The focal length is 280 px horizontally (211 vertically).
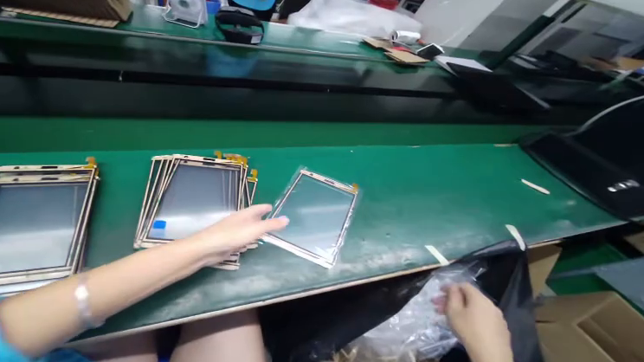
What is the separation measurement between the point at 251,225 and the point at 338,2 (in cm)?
182.5

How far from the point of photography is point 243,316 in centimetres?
48.3

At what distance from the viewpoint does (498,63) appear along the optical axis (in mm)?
1578

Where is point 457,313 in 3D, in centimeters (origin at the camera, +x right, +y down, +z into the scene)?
(16.3, 21.9, 42.0)

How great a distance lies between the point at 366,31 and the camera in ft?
5.101

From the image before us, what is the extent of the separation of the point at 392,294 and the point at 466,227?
22.6 centimetres

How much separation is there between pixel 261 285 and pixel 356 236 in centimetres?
19.0

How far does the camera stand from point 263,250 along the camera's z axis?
0.408 metres

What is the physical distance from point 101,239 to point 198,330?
0.276 m

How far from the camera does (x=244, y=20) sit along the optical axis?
939 millimetres

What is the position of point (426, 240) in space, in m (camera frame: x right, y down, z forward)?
(0.175, 0.134, 0.552)

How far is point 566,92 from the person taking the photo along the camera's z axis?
2.107 meters

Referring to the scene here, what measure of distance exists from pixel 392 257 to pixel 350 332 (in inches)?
7.04

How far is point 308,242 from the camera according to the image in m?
0.958

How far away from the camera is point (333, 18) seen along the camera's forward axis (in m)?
1.510

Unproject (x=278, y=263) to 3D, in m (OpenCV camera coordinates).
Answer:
(-0.065, 0.153, 0.405)

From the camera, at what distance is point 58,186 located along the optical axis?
323mm

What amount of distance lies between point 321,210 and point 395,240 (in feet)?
1.995
